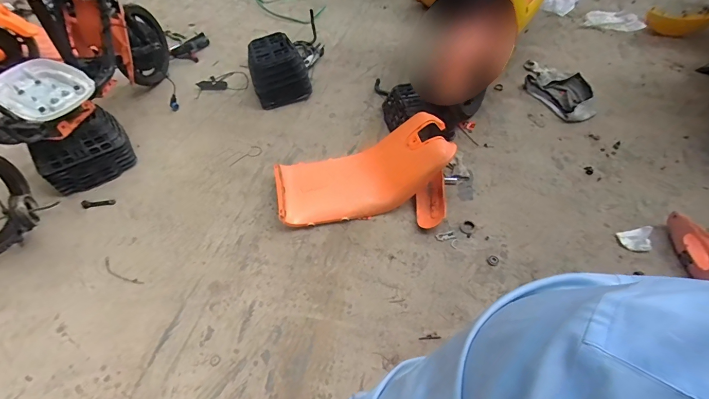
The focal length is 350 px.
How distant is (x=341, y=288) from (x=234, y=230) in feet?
1.517

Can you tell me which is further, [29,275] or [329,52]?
[329,52]

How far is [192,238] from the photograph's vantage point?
1274 mm

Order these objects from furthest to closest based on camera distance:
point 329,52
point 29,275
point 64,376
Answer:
point 329,52 → point 29,275 → point 64,376

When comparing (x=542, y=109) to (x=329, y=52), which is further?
(x=329, y=52)

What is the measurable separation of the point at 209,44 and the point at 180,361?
1.772 metres

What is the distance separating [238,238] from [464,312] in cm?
80.1

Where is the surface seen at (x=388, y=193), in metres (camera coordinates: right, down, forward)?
(0.127, -0.024, 1.305)

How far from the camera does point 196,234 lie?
1.283 meters

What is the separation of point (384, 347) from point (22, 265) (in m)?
1.295

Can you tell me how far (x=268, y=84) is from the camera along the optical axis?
1.648m

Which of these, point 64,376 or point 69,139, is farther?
point 69,139

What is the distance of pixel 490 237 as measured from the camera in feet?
3.966

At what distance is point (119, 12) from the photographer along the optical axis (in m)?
1.487

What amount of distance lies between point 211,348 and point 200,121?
1080 millimetres

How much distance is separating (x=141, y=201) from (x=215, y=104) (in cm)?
62.1

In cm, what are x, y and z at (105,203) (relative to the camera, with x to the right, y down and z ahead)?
(-97.7, 1.7, 138.4)

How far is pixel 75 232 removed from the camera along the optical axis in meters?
1.316

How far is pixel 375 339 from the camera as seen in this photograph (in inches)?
40.65

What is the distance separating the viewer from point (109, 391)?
3.210 feet

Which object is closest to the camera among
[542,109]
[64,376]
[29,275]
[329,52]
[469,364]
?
[469,364]

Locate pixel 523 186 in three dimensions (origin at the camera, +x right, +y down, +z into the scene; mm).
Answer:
(649, -50, 1352)

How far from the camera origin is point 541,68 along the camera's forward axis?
1.823m
